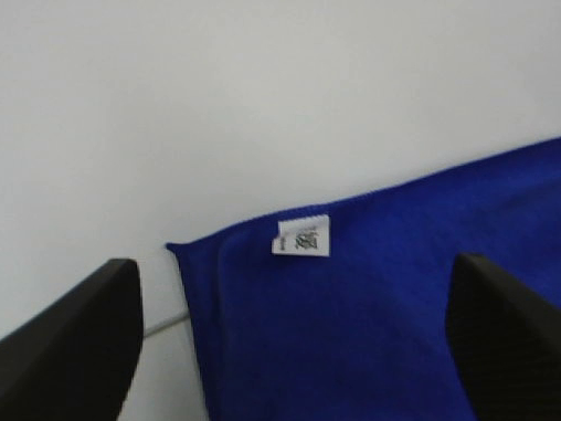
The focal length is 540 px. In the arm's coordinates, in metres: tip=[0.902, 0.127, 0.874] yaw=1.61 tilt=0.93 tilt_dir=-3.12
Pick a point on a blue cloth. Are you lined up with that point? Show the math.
Blue cloth: pixel (319, 348)
Spot straight below the gripper: (280, 398)
Error right in the picture ≈ 0.018 m
Error up in the picture ≈ 0.021 m
Picture right, in the arm's axes = (cos(yaw), sin(yaw)) = (cos(1.61), sin(1.61)) = (-0.039, 0.999)
Picture up, in the arm's axes = (-sin(yaw), cos(yaw)) = (-0.999, -0.039)
Move = error right · picture right + error up · picture up = 0.018 · (-0.039, 0.999) + 0.021 · (-0.999, -0.039) = (-0.022, 0.017) m
Target = tip + move = (0.902, 0.127) + (-0.022, 0.017) = (0.880, 0.144) m
Length of the move = √((-0.022)² + 0.017²) = 0.028 m
Lined up (within 0.02 m)? 0.028 ≥ 0.02, so no
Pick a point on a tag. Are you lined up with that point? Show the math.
Tag: pixel (304, 237)
Spot straight below the gripper: (280, 398)
Error right in the picture ≈ 0.012 m
Error up in the picture ≈ 0.077 m
Picture right, in the arm's axes = (cos(yaw), sin(yaw)) = (cos(1.61), sin(1.61)) = (-0.039, 0.999)
Picture up, in the arm's axes = (-sin(yaw), cos(yaw)) = (-0.999, -0.039)
Move = error right · picture right + error up · picture up = 0.012 · (-0.039, 0.999) + 0.077 · (-0.999, -0.039) = (-0.077, 0.009) m
Target = tip + move = (0.902, 0.127) + (-0.077, 0.009) = (0.825, 0.136) m
Length of the move = √((-0.077)² + 0.009²) = 0.078 m
Lined up (within 0.02 m)? 0.078 ≥ 0.02, so no
